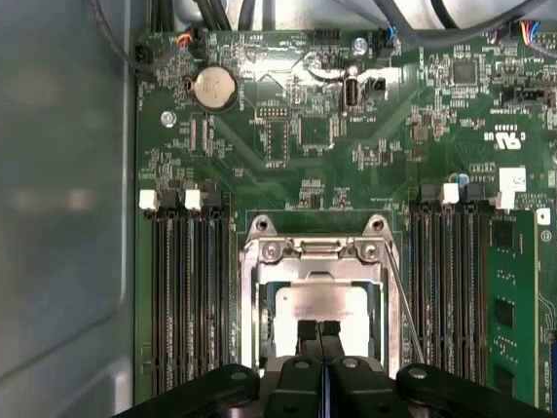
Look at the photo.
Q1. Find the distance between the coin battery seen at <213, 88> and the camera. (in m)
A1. approximately 0.18 meters

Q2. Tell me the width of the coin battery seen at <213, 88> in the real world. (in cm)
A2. approximately 2 centimeters

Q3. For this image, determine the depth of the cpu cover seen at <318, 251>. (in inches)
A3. approximately 7 inches

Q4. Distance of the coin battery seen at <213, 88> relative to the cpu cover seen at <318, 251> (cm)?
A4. approximately 9 centimeters

